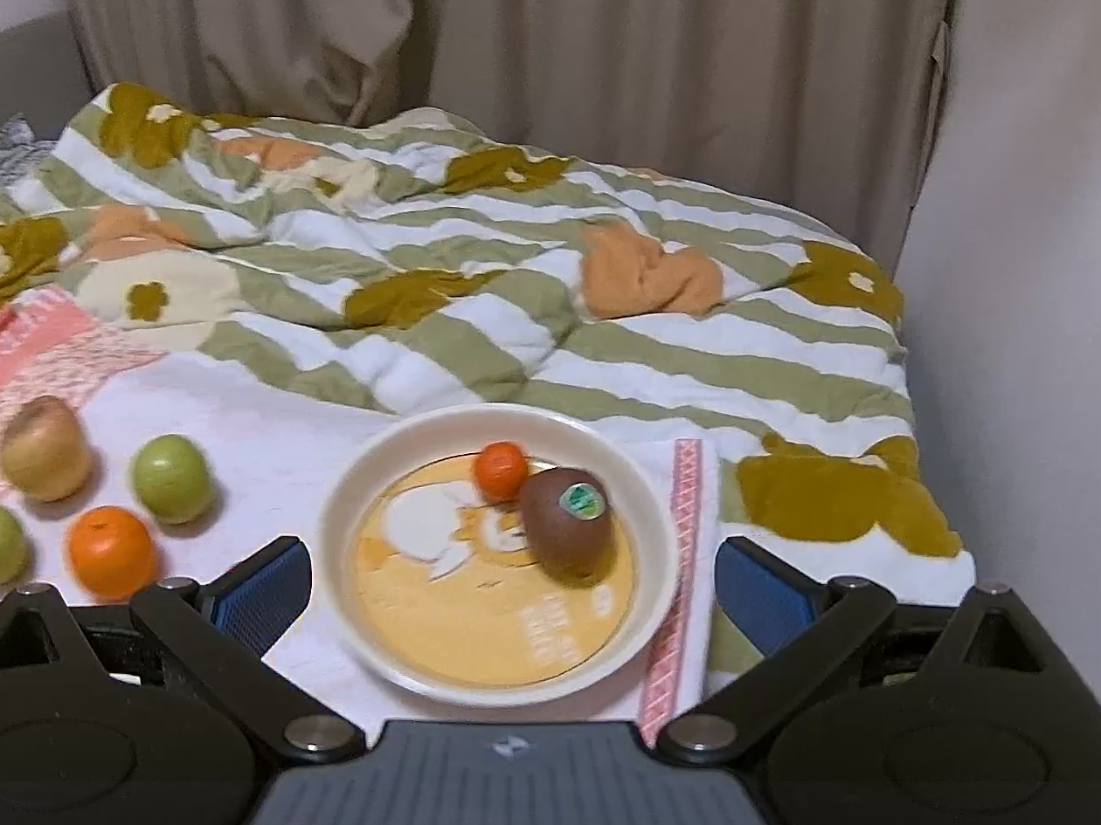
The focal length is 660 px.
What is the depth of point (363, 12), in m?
1.167
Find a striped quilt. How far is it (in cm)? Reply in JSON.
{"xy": [399, 264], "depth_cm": 95.9}
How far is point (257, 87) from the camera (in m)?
1.348
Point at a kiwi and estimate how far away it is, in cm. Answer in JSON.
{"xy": [564, 505], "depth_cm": 34.6}
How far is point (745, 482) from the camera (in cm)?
57.2
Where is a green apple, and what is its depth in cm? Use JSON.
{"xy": [171, 477], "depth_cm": 35.0}
